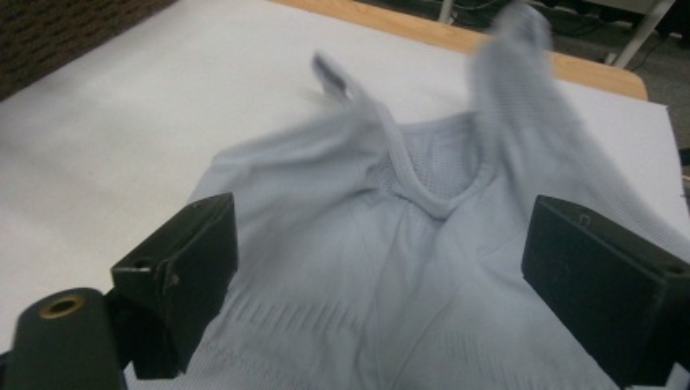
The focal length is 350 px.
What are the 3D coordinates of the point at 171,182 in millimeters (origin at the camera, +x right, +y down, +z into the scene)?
(-131, -10, 269)

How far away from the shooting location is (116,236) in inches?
9.45

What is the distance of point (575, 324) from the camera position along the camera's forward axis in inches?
2.92

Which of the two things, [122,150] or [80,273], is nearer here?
[80,273]

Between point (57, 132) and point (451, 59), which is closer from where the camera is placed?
point (57, 132)

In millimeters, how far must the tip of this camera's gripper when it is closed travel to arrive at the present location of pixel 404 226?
126

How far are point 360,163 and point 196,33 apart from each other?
0.285m

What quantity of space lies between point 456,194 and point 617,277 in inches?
7.24

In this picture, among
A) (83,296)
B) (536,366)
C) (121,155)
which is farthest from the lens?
(121,155)

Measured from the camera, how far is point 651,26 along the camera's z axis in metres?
1.286

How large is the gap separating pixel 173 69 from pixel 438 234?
305 mm

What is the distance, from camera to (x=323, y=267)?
0.703ft

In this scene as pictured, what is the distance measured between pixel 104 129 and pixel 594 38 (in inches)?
81.14

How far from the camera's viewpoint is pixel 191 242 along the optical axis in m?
0.068

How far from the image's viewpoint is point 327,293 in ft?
0.674

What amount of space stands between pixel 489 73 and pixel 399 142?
0.076 m

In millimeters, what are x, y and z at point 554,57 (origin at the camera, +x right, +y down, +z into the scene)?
(262, -173, 437)

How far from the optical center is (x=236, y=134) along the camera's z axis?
0.303 m

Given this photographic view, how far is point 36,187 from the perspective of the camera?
10.24 inches

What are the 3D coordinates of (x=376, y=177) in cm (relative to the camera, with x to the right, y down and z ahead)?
(2.3, -1.3, 24.8)

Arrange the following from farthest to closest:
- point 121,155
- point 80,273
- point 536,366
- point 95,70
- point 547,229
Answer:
1. point 95,70
2. point 121,155
3. point 80,273
4. point 536,366
5. point 547,229

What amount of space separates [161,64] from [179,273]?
0.363 metres

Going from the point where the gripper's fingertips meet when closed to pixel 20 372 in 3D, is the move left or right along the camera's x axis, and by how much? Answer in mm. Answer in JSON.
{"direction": "left", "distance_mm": 50}

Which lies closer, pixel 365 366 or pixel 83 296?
pixel 83 296

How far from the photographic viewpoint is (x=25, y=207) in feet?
0.820

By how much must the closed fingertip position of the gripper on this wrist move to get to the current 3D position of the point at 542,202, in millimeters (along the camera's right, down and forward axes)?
(38, -7, -30)

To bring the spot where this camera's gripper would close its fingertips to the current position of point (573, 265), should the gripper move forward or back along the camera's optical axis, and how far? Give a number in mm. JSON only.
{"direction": "back", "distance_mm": 38}
